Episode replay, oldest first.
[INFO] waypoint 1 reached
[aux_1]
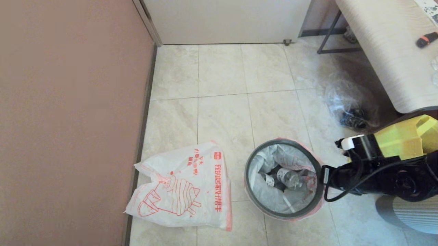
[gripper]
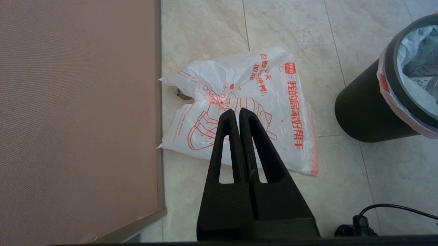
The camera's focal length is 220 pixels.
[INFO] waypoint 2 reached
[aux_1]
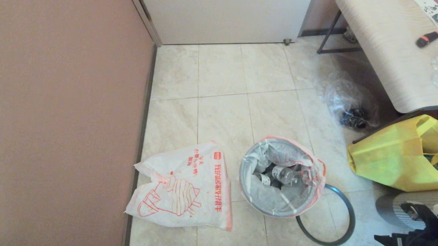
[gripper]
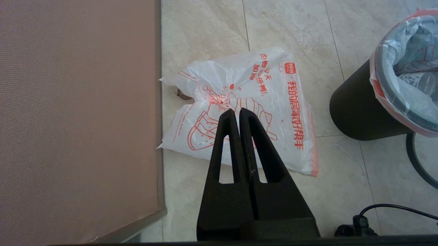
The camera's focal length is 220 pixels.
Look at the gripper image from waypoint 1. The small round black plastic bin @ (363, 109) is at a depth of 55.6 cm.
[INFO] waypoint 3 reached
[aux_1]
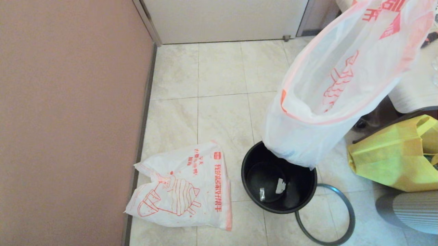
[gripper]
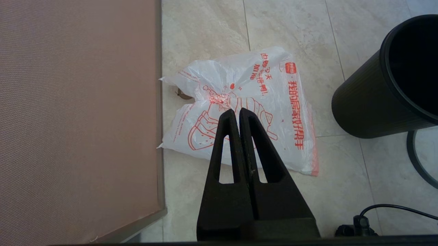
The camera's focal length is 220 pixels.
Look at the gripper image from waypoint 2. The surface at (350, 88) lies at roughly 59.8 cm from the camera.
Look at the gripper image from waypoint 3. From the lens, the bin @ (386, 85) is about 44.0 cm away.
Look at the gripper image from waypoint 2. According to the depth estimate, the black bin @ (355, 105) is 58.1 cm from the camera.
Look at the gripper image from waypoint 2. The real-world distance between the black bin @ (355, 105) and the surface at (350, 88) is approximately 5.1 cm.
